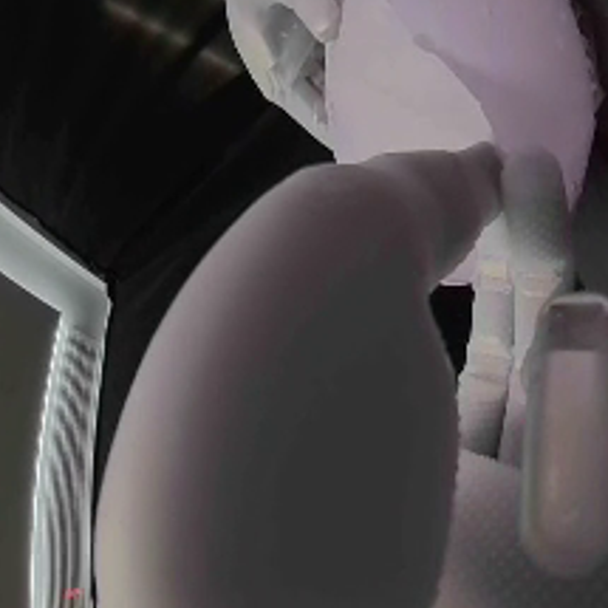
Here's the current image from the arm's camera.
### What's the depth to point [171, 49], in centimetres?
107.0

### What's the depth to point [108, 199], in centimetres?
136.7

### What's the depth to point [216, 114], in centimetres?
122.6

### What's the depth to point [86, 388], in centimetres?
137.0

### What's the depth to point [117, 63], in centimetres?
106.4

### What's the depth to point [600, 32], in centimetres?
14.0

